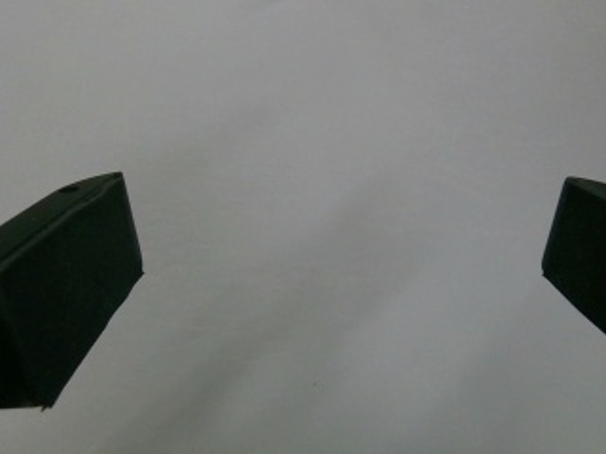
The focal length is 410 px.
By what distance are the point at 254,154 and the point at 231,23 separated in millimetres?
92

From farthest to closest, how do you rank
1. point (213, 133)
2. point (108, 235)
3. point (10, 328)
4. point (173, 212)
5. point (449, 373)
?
point (213, 133), point (173, 212), point (449, 373), point (108, 235), point (10, 328)

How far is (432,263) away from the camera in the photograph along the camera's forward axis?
7.00 inches

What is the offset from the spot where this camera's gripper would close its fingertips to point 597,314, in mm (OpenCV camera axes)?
(45, 21, -35)

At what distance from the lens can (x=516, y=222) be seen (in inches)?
7.52

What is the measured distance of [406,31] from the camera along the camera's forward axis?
9.63 inches

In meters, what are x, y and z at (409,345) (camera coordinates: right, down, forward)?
(0.042, 0.047, 0.161)

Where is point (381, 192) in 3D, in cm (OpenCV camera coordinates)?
(3.7, -1.6, 19.2)

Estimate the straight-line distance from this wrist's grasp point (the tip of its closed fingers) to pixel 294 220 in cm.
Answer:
7.5

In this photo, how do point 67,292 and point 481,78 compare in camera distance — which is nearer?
point 67,292

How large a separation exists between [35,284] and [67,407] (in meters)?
0.105

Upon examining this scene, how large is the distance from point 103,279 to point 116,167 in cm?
12.3

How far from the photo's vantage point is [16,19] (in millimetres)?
221

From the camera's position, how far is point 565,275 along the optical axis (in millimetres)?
79

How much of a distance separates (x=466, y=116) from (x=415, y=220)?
0.075 metres

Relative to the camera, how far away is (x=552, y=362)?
0.162 m

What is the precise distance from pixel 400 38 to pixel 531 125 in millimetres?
90

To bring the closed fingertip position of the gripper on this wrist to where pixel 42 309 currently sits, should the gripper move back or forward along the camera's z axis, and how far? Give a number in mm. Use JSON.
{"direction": "back", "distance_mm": 44}

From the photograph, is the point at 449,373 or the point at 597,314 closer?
the point at 597,314

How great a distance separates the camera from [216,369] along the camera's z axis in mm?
151

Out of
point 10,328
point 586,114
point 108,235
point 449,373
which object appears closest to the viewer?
point 10,328

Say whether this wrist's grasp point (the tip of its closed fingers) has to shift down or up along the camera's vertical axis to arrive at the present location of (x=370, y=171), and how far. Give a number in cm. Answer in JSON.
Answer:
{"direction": "up", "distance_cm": 2.2}

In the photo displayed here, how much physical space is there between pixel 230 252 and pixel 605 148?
208 mm

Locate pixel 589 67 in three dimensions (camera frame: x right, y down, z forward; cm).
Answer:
(17.8, -9.9, 24.6)

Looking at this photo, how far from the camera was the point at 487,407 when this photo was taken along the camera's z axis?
0.152m

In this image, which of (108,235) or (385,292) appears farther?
(385,292)

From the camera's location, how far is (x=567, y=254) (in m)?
0.078
